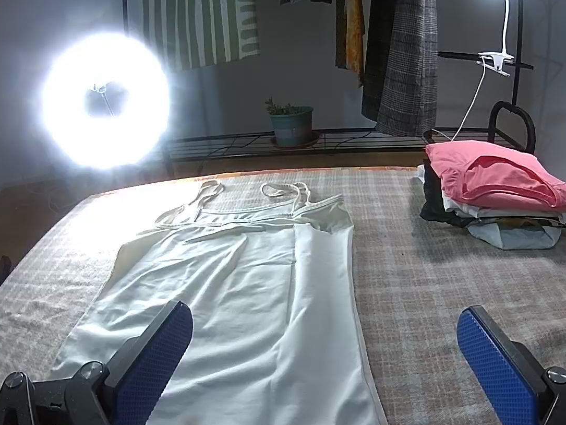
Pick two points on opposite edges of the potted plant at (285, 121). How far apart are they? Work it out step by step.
Physical size ≈ 13.4 cm
Endpoints: (271, 122), (311, 121)
Apparent size = √((311 − 271)² + (122 − 121)²) = 40 px
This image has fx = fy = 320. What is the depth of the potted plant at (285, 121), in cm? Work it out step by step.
Depth = focal length × physical size ÷ apparent size = 320 × 13.4 ÷ 40 = 107.2 cm
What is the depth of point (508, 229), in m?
0.420
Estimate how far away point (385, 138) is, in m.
1.123
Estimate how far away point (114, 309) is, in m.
0.327
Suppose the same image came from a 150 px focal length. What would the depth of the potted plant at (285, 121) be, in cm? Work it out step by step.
Depth = focal length × physical size ÷ apparent size = 150 × 13.4 ÷ 40 = 50.2 cm
